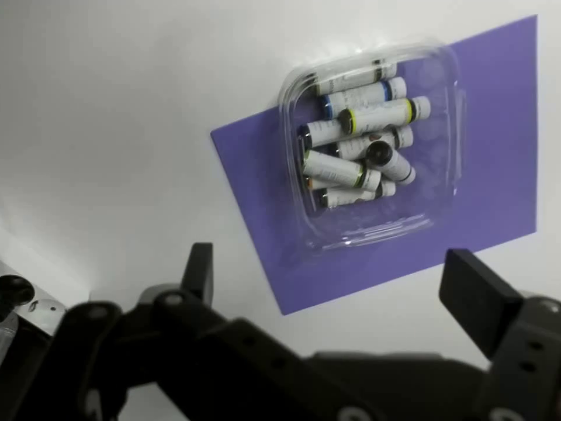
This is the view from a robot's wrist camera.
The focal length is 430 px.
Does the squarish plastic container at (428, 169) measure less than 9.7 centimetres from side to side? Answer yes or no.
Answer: No.
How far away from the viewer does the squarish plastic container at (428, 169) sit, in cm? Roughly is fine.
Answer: Approximately 47 centimetres.
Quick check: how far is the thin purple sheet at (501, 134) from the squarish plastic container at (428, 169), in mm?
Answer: Approximately 84 millimetres.
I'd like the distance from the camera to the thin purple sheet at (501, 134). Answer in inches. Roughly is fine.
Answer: Approximately 18 inches.
